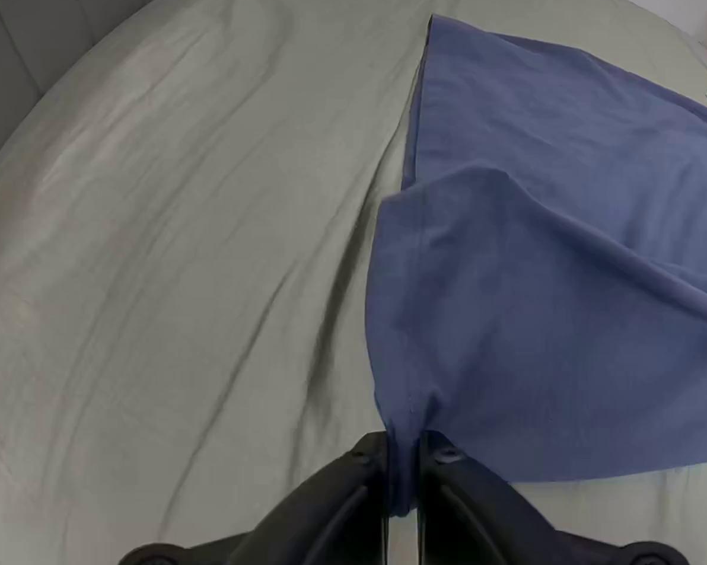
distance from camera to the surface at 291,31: 265 mm
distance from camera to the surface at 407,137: 189 mm
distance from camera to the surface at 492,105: 200 mm
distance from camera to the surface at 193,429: 127 mm
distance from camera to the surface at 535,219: 157 mm
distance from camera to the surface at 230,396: 132 mm
